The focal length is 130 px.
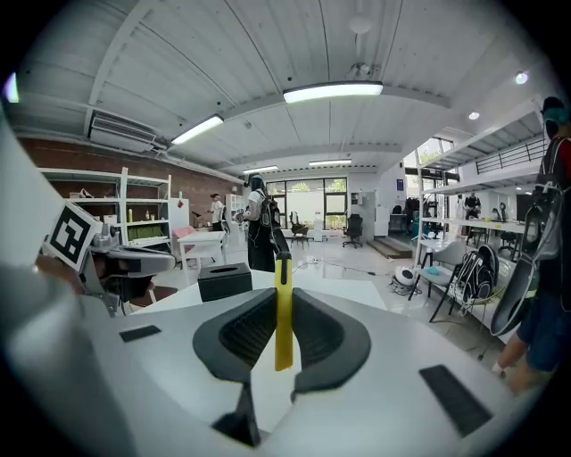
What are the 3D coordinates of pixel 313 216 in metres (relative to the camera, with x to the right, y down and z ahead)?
(1.029, -0.341, 5.003)

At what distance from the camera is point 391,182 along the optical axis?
4.146m

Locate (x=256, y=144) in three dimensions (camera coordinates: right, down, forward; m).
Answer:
(-0.767, -2.100, 3.135)

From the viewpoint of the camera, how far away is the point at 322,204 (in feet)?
16.033

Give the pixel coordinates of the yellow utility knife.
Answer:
(282, 312)

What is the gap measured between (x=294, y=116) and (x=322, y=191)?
3.060m

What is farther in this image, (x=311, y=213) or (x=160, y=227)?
(x=311, y=213)

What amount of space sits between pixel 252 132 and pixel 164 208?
2.620 metres

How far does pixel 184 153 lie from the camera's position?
3006 mm

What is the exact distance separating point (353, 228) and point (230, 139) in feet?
14.708

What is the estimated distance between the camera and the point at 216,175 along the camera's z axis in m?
4.233

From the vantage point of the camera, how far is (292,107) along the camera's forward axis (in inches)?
73.53

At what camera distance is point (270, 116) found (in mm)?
2095

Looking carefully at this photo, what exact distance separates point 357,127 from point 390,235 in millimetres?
4147

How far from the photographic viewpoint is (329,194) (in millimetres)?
4800

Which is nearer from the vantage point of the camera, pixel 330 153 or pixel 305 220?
pixel 330 153

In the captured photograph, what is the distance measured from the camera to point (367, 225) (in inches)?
178.42

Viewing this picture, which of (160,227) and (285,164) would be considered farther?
(285,164)
